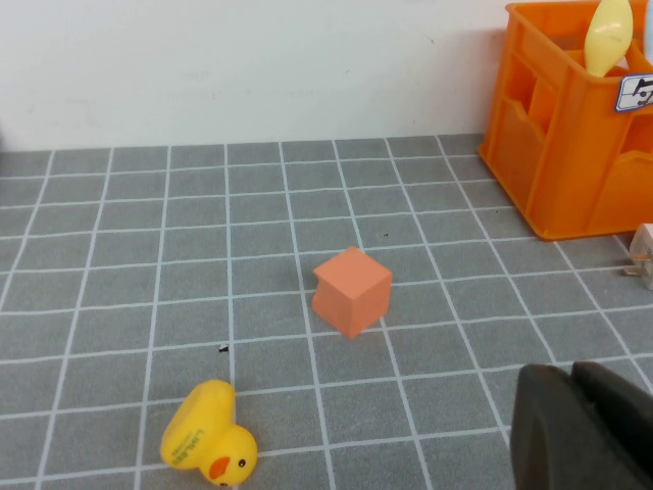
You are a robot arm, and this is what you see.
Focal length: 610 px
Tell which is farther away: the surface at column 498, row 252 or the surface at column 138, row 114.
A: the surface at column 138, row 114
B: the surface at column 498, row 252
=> A: the surface at column 138, row 114
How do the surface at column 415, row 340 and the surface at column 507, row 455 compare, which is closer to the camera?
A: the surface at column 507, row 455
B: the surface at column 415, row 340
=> A: the surface at column 507, row 455
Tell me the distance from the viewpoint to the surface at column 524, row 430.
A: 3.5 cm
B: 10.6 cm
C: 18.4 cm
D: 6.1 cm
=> B: 10.6 cm
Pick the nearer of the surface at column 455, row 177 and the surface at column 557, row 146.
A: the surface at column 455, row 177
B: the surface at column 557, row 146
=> B: the surface at column 557, row 146
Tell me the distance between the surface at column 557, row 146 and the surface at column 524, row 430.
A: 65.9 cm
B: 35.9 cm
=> B: 35.9 cm
